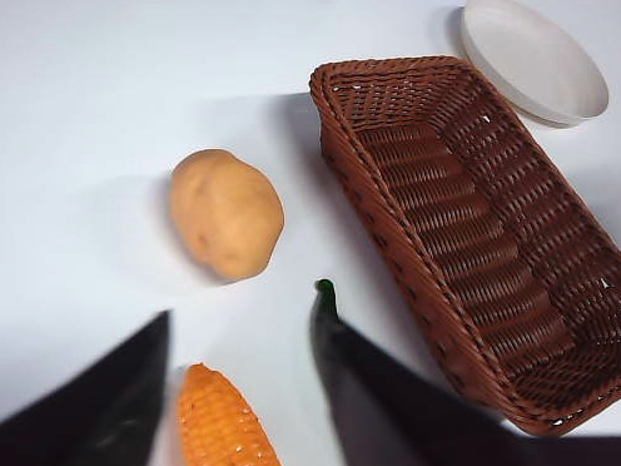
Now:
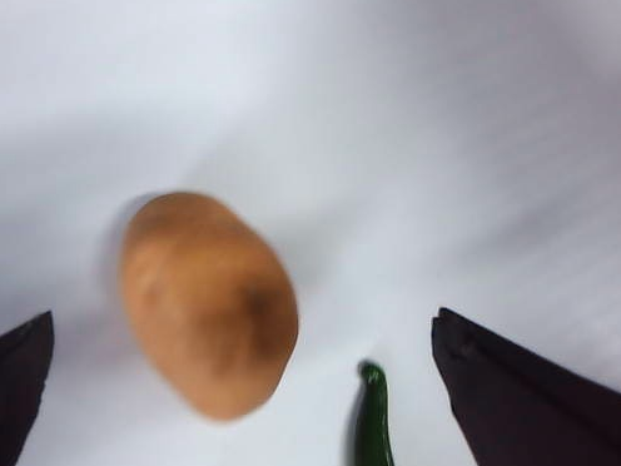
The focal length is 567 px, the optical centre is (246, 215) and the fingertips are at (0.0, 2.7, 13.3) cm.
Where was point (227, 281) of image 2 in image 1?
[247, 181]
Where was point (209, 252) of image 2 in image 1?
[235, 166]
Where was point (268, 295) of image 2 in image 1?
[269, 192]
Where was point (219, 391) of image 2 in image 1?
[242, 241]
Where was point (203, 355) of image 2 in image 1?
[234, 217]
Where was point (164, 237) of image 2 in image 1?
[206, 159]
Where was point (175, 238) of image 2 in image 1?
[214, 159]
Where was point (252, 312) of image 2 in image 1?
[261, 197]
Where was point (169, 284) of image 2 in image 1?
[213, 180]
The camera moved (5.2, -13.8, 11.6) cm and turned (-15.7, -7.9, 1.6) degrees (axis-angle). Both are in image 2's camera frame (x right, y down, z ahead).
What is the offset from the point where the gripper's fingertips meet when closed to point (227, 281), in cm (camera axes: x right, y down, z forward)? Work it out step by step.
Same point in image 1: (247, 181)
Lens distortion: small
Corrected for the turn = (247, 181) rotated by (15.7, 7.9, -1.6) degrees = (325, 16)
Disparity in y = 16 - 281 = -265 px
Pixels from centre = 16 - 215 = -199 px
Depth = (focal length * move down - pixels from centre * move ahead) / disparity = (567 * (-13.8) - (-199) * 11.6) / (-265) = (-7824.6 - (-2308.4)) / (-265) = -5516.2 / (-265) = 20.8 cm
Right of the camera = (x - centre x) * depth / focal length = (227 - 246) * 20.8 / 567 = -0.7 cm
Down from the camera = (y - centre y) * depth / focal length = (281 - 215) * 20.8 / 567 = 2.4 cm
Offset = (right, down, depth) - fingertips = (-0.7, 2.4, 20.8) - (0.0, 2.7, 13.3) = (-0.7, -0.3, 7.5) cm
Between the fingers? no
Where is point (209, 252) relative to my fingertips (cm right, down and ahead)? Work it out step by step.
Same point in image 1: (235, 166)
Lens distortion: small
Corrected for the turn = (235, 166) rotated by (15.7, 7.9, -1.6) degrees = (312, -1)
Disparity in y = -1 - 252 = -253 px
Pixels from centre = -1 - 215 = -216 px
Depth = (focal length * move down - pixels from centre * move ahead) / disparity = (567 * (-13.8) - (-216) * 11.6) / (-253) = (-7824.6 - (-2505.6)) / (-253) = -5319 / (-253) = 21.0 cm
Right of the camera = (x - centre x) * depth / focal length = (209 - 246) * 21.0 / 567 = -1.4 cm
Down from the camera = (y - centre y) * depth / focal length = (252 - 215) * 21.0 / 567 = 1.4 cm
Offset = (right, down, depth) - fingertips = (-1.4, 1.4, 21.0) - (0.0, 2.7, 13.3) = (-1.4, -1.3, 7.7) cm
Between the fingers? no
